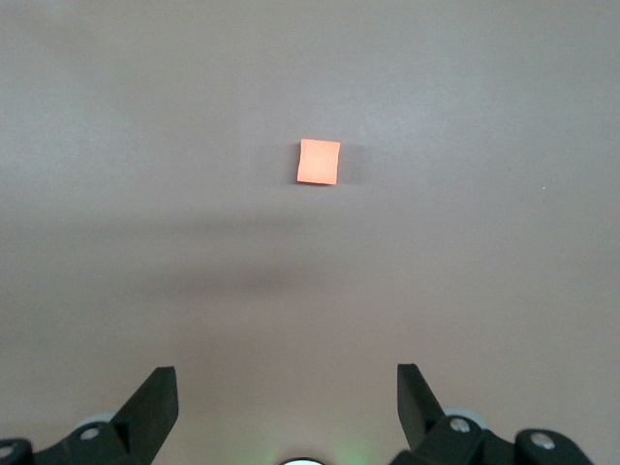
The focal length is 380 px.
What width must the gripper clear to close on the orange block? 5.6 centimetres
